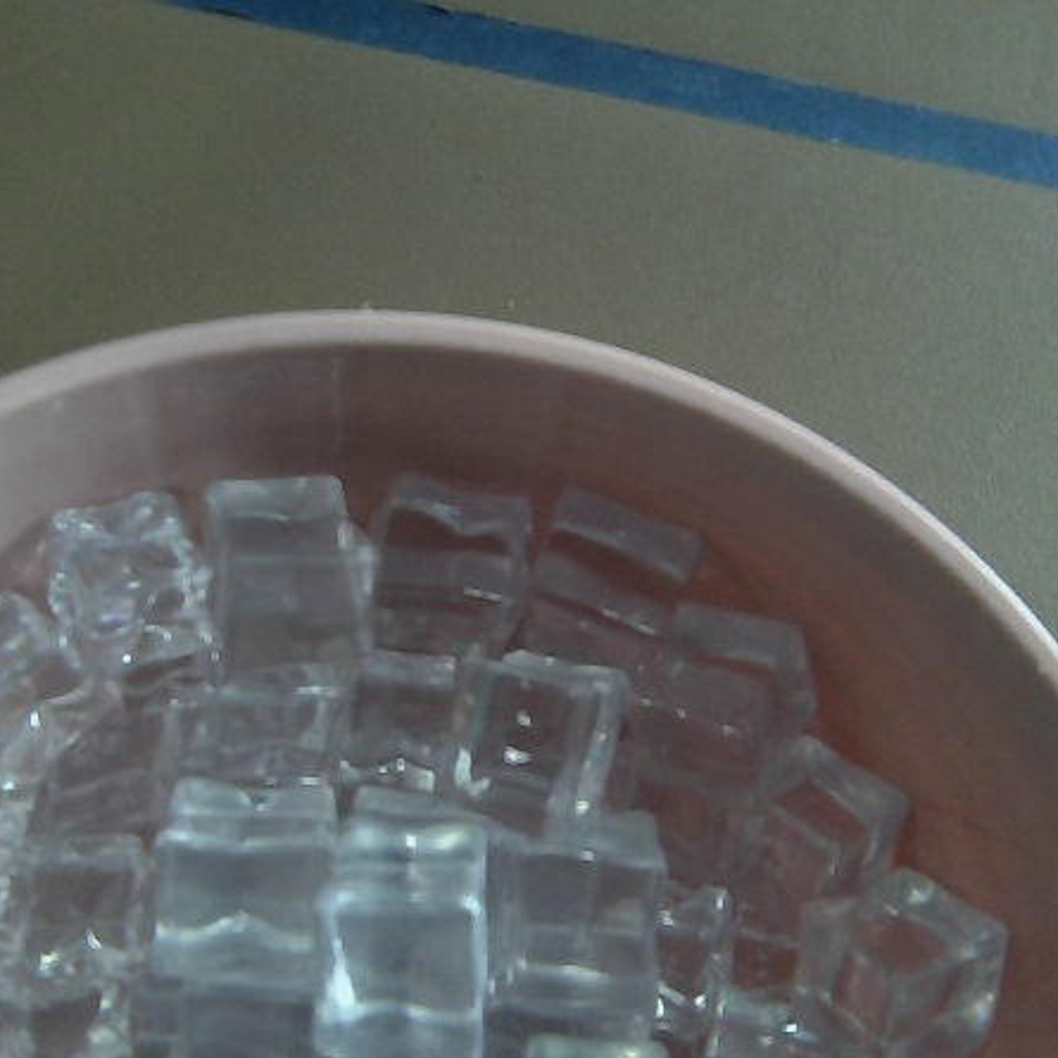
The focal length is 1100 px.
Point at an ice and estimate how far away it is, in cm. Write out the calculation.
Position in the image: (899, 964)
Edge pixels: (804, 1021), (999, 924)
Span in the image = sqrt((999 - 804)**2 + (1021 - 924)**2) = 218 px
Real span ~ 3.3 cm
Depth = focal length * real span / span in the image = 1100 * 3.3 / 218 = 16.7 cm
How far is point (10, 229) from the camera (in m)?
0.211
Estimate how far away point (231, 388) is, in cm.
12.8
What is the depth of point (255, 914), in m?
0.157
